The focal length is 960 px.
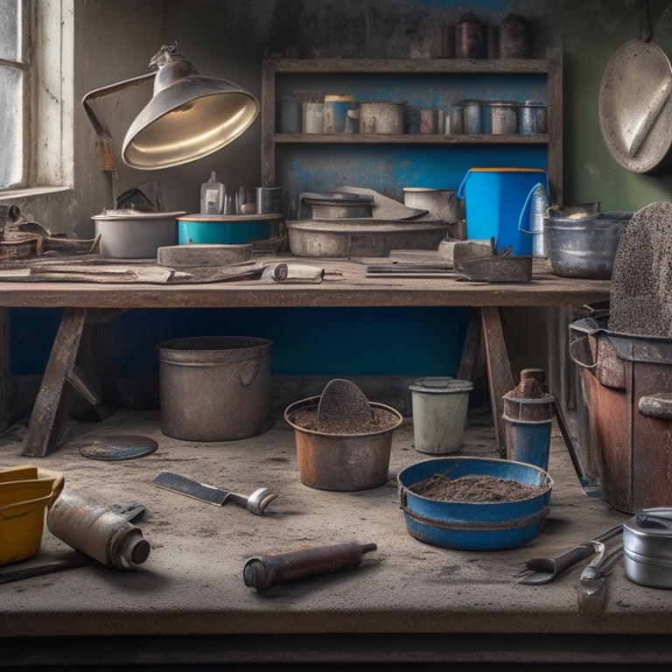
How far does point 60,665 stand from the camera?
2.52m

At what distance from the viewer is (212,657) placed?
2453 mm

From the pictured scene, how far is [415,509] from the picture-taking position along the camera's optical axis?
2.88 m

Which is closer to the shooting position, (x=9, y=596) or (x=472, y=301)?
(x=9, y=596)

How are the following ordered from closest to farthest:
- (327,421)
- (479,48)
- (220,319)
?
(327,421) → (220,319) → (479,48)

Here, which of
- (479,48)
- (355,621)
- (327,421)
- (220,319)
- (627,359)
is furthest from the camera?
(479,48)

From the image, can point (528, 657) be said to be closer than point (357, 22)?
Yes

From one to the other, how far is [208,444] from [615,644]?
6.56 ft

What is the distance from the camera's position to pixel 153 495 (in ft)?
10.9

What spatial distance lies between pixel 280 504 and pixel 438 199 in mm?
2751

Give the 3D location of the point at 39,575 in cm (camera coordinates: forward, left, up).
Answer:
(264, 81, -65)

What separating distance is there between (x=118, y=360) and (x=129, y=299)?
139 centimetres

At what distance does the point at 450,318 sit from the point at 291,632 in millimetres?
2721

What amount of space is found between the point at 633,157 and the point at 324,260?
229cm

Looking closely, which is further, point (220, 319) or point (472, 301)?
point (220, 319)

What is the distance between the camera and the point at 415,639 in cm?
251

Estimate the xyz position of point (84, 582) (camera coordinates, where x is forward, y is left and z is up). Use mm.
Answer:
(2584, 674, -660)

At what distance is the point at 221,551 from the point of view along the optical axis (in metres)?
2.81

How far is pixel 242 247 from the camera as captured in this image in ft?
13.6

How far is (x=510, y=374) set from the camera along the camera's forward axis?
375 centimetres

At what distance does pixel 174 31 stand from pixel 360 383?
264 centimetres

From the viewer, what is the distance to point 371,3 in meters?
5.90

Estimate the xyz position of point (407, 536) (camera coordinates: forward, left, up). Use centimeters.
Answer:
(294, -22, -61)
